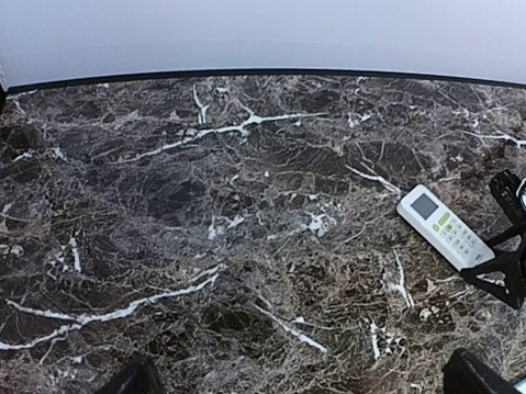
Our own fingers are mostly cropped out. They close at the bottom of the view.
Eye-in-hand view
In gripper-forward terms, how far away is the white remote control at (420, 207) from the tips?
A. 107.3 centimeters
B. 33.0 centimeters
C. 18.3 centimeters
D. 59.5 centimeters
B
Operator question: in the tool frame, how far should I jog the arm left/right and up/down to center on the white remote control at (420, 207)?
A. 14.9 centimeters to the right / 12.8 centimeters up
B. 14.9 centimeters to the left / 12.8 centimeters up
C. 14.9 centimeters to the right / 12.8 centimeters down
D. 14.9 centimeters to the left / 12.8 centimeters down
C
